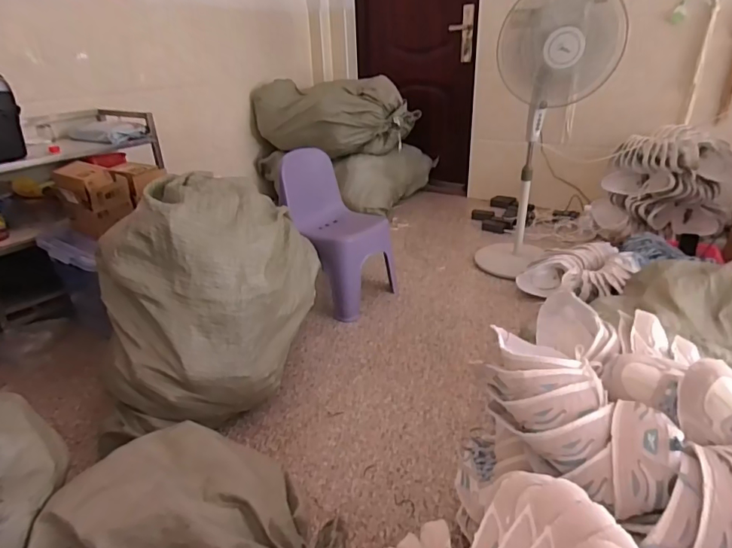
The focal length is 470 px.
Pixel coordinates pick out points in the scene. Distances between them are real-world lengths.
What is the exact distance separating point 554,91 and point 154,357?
7.165 ft

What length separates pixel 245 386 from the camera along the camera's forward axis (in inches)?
45.73

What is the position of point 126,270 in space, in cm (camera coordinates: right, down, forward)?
(-55.2, -0.8, 107.5)

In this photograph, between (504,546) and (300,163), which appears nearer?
(504,546)

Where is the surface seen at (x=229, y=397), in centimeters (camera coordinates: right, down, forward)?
(-33.7, 30.6, 115.2)

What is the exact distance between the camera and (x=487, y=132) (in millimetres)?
2587

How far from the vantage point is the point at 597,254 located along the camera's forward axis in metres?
1.805

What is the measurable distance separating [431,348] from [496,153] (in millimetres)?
1507

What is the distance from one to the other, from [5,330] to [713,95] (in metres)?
2.876

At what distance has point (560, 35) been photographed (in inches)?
59.11

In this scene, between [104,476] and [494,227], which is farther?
[494,227]

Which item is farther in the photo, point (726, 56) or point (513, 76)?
point (726, 56)

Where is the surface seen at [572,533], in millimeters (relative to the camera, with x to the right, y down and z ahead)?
(226, 284, 511)

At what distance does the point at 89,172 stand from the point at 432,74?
6.522ft

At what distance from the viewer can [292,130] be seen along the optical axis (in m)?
2.380

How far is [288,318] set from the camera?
4.355ft

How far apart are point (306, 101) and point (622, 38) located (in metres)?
1.481

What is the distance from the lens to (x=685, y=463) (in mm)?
577

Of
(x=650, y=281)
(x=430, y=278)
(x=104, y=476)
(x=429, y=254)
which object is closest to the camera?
(x=104, y=476)

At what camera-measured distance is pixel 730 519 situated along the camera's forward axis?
52.0cm

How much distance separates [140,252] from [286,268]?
38.6 centimetres

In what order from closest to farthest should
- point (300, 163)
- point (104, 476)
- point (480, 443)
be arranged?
point (104, 476), point (480, 443), point (300, 163)

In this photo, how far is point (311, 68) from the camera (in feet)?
8.887
